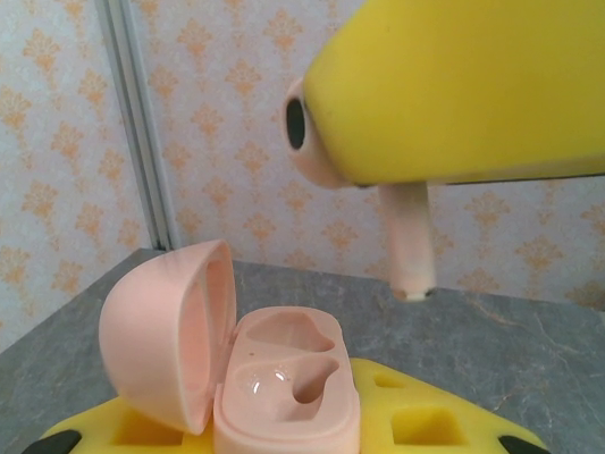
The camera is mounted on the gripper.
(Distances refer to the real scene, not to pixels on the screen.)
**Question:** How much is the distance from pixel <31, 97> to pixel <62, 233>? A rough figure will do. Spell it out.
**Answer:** nineteen centimetres

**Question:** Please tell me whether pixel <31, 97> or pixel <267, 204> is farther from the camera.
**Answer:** pixel <267, 204>

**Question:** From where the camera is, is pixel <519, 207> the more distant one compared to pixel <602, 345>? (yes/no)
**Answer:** yes

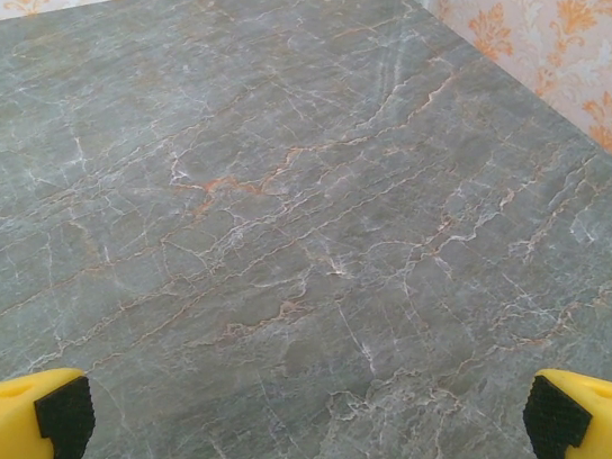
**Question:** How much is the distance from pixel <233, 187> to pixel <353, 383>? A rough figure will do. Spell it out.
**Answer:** twelve centimetres

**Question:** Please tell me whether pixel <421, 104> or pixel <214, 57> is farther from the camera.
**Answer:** pixel <214, 57>

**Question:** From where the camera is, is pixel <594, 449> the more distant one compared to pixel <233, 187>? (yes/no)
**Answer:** no

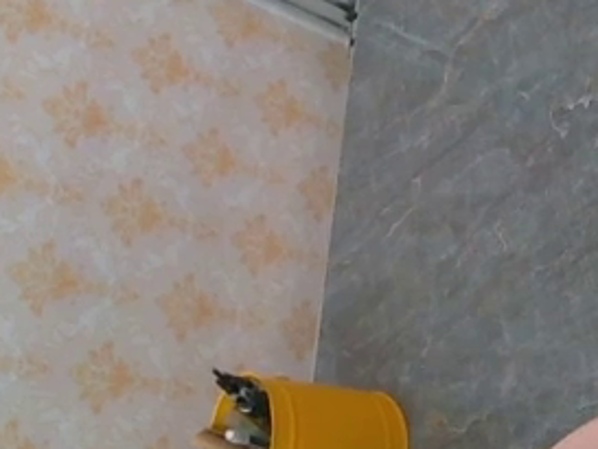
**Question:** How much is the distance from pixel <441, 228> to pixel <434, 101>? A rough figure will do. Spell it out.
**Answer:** twelve centimetres

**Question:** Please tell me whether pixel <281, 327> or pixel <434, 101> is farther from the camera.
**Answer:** pixel <281, 327>

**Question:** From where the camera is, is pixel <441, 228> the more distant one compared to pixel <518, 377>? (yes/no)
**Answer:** yes

